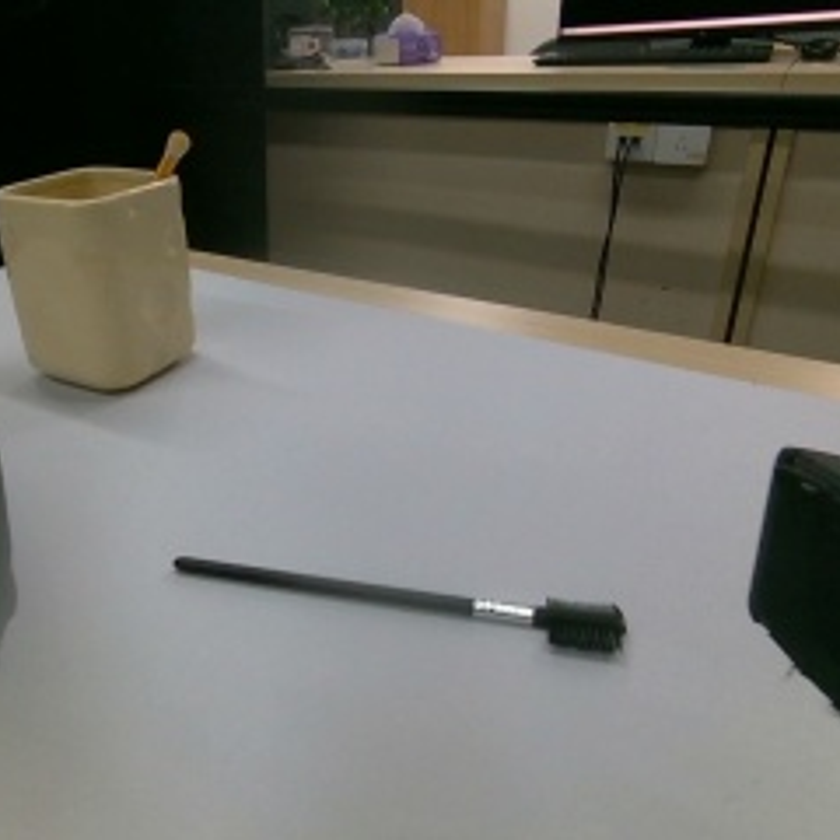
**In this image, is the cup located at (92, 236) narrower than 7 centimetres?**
No.

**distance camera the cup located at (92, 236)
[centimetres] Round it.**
Close to 39 centimetres.

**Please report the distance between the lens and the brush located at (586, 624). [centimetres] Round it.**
25 centimetres, roughly.

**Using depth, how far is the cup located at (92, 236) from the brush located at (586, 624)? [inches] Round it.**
About 11 inches.

